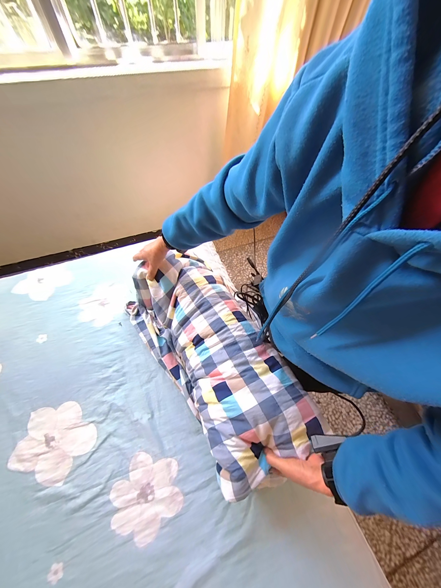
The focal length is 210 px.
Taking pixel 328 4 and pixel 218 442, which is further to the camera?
pixel 328 4

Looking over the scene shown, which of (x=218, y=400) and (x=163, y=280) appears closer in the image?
(x=218, y=400)

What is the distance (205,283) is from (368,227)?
484 mm

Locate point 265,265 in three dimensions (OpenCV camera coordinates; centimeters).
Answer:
(35.7, -22.6, 165.3)

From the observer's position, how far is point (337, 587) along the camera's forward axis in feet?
1.571

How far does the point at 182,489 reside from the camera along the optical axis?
1.786 ft

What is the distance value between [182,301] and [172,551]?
0.593 meters

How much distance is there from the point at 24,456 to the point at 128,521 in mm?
341

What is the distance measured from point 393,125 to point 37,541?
971mm

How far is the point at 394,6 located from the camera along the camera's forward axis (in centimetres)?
11.6

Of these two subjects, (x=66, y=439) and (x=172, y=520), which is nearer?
(x=172, y=520)

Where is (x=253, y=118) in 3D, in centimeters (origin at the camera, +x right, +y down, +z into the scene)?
(18.6, -97.5, 114.9)

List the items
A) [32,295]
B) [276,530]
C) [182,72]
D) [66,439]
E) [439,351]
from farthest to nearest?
[182,72]
[32,295]
[66,439]
[276,530]
[439,351]

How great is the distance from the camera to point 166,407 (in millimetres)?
639

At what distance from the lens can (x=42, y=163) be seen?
3.849 feet

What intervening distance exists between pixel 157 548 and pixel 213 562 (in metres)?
0.135

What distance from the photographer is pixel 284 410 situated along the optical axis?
434 millimetres

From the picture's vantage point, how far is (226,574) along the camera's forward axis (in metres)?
0.468

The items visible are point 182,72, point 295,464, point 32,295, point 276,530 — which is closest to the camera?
point 295,464

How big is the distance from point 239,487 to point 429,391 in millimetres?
410

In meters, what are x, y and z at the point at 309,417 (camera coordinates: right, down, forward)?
(0.192, 0.267, 0.447)

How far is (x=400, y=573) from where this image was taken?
83.8 cm

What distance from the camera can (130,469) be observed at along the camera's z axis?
1.849 ft
